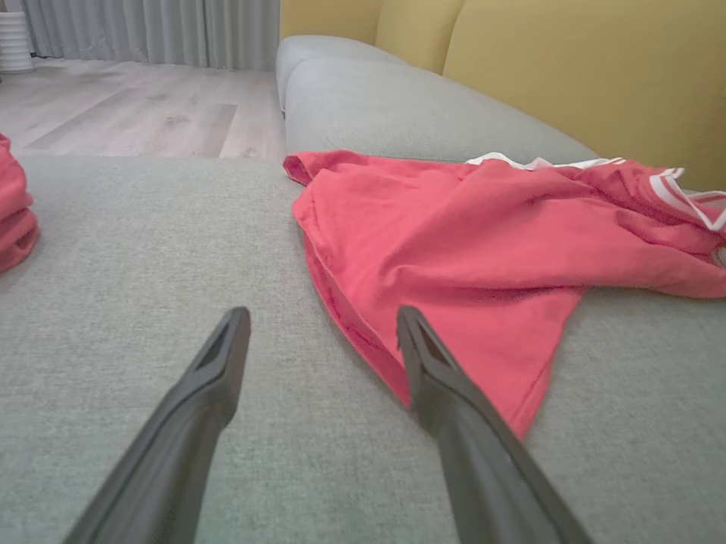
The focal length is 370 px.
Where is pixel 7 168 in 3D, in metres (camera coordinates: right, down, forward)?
(-0.207, -0.061, 0.192)

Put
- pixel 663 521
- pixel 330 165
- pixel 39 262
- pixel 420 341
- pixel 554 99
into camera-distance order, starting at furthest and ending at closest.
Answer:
1. pixel 554 99
2. pixel 330 165
3. pixel 39 262
4. pixel 663 521
5. pixel 420 341

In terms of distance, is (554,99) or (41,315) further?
(554,99)

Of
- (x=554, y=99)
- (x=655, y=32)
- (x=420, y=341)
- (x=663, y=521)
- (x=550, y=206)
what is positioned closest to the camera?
(x=420, y=341)

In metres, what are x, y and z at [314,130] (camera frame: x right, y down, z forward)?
(-0.093, -0.269, 0.710)

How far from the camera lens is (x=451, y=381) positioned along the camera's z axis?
79mm

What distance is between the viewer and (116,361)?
149 millimetres

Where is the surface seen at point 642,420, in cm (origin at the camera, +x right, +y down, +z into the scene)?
(12.7, 6.8, 17.4)

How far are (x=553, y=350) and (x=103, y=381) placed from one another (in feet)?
0.676

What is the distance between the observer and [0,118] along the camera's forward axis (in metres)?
1.461

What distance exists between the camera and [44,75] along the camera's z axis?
7.323 feet

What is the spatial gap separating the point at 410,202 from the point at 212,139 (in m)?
1.527

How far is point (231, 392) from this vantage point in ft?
0.267

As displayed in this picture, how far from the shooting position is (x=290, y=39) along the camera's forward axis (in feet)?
7.369

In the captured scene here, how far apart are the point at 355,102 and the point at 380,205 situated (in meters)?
0.564

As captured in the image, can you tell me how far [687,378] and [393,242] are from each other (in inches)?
6.59

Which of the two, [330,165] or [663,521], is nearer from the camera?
[663,521]

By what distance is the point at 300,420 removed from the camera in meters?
0.145

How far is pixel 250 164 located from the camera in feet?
1.205

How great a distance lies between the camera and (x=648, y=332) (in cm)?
22.1

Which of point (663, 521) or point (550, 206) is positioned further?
point (550, 206)

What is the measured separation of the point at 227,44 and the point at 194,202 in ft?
11.542

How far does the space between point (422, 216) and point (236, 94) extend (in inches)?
99.86
